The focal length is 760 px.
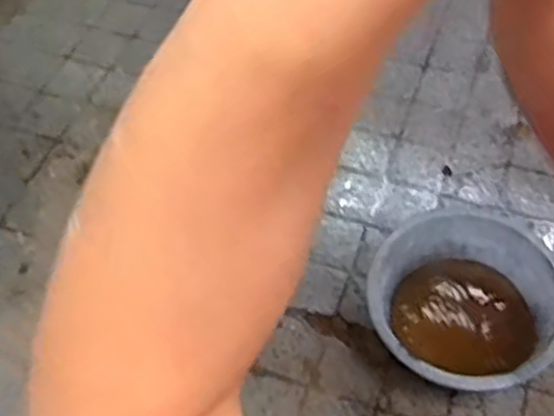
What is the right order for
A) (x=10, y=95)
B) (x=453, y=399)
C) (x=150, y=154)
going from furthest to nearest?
1. (x=10, y=95)
2. (x=453, y=399)
3. (x=150, y=154)

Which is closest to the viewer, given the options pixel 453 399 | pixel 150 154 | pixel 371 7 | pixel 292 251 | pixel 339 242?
pixel 371 7

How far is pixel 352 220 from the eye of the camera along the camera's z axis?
1999mm

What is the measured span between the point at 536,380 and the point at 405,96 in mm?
932

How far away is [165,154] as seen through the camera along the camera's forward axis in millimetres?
233

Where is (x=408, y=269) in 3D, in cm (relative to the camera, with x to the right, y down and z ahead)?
(31.0, 14.3, 179.2)

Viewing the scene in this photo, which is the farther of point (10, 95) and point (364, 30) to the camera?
point (10, 95)

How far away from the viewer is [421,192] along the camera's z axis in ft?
6.70

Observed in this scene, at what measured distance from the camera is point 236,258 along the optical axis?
0.26 m

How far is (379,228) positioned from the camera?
6.527 feet

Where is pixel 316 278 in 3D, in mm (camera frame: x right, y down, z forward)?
(99, 172, 1877)

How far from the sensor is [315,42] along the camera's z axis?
0.21 metres

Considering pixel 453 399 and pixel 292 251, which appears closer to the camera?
pixel 292 251

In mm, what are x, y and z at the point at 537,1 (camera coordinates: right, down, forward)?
(121, -95, 343)

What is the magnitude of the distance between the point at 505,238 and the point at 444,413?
1.397 ft

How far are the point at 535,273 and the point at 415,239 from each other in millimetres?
288

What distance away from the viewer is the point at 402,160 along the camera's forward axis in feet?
6.89

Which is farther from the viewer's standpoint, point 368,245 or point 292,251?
point 368,245

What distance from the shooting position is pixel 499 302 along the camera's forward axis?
5.914 ft

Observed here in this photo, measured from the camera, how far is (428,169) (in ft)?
6.81

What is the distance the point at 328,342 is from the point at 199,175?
1.60m

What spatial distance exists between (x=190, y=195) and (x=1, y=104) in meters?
2.32

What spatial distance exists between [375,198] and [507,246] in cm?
40.8
